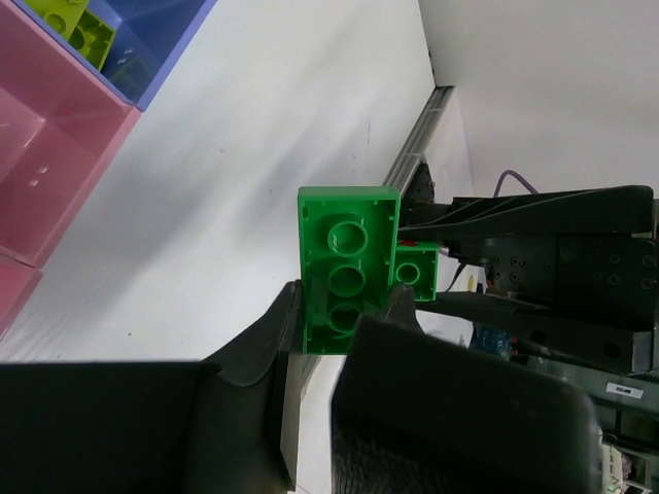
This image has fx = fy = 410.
Q1. Let me know the depth of the spot at column 584, row 214. Measure in centimeters. Leave out the unit.
A1. 18.9

Q2. depth from camera for the spot at column 141, row 404
Measure in centimeters. Leave out the unit.
A2. 3.7

Q3. distance from camera to the spot at column 551, row 450 in centimeters? Leave out the unit.
A3. 3.0

Q4. Say which is nearer to the lens: the spot at column 501, row 50 or the spot at column 504, row 418.
A4. spot at column 504, row 418

Q5. Check whether the distance from the camera to the spot at column 535, row 90 is below 100 centimeters.
A5. Yes

Q6. is the spot at column 298, row 152 further away than 30 centimeters from cam
A6. Yes

Q7. What's the as-the-crow-flies distance from the spot at column 535, row 90 to the spot at column 141, row 404 in centimeters? Leave out the unit.
A7. 75.9

